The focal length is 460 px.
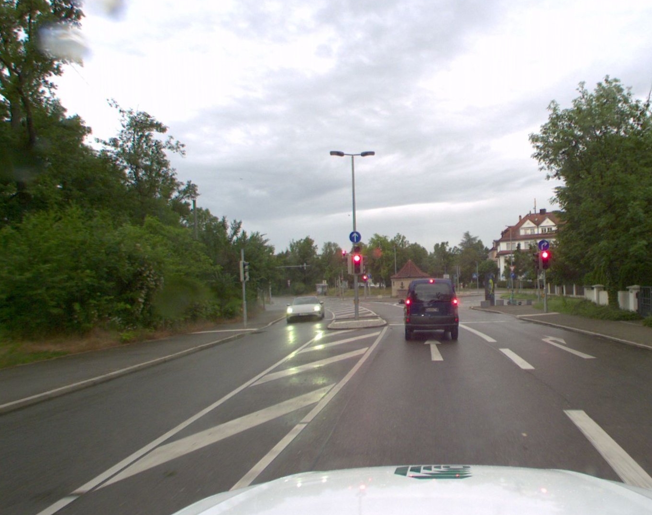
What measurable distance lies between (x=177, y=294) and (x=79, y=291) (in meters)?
5.63

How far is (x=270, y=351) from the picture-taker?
13346 mm

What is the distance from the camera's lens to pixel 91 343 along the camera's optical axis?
17144 millimetres

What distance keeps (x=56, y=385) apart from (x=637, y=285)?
17.5m

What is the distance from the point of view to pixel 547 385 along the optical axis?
6466 mm

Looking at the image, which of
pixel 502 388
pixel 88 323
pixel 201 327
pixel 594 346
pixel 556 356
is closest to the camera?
pixel 502 388

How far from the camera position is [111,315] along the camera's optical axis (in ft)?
62.5

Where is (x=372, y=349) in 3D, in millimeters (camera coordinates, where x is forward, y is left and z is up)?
(11700, -1263, -2326)

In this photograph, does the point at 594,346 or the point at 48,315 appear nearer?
the point at 594,346

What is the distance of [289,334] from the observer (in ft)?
59.5

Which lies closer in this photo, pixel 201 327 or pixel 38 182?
pixel 201 327

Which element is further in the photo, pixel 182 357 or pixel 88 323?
pixel 88 323

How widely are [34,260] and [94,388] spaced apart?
8801 mm

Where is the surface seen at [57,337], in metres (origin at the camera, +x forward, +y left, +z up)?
(18.23, 8.88, -2.82)

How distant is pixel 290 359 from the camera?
36.3ft

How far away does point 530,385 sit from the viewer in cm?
651

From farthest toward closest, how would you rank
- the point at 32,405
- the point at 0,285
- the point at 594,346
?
1. the point at 0,285
2. the point at 594,346
3. the point at 32,405

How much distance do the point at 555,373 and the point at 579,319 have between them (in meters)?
11.6

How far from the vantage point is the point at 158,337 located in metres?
20.2

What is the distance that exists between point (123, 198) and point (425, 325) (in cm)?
2975

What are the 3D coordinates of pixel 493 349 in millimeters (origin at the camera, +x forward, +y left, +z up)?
(10621, -4108, -2223)

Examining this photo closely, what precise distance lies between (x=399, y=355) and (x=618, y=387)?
5100 millimetres

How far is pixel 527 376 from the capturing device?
23.8 feet
